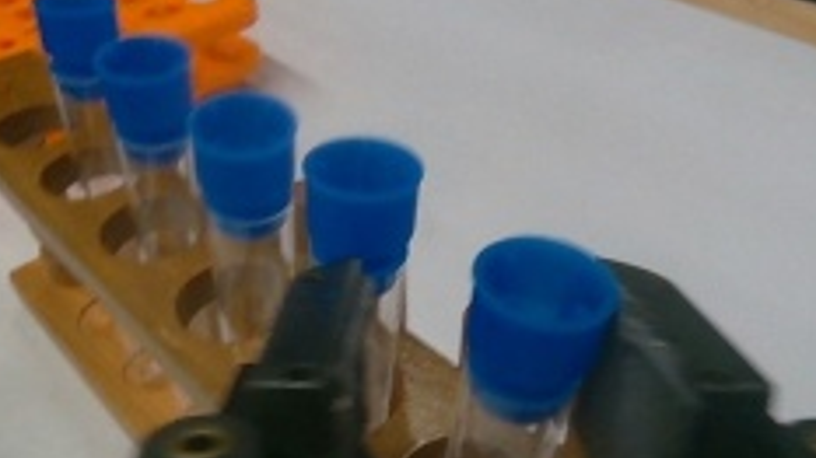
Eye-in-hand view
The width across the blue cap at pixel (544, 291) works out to 1.4 cm.
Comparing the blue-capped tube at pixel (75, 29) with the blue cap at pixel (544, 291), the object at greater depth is the blue-capped tube.
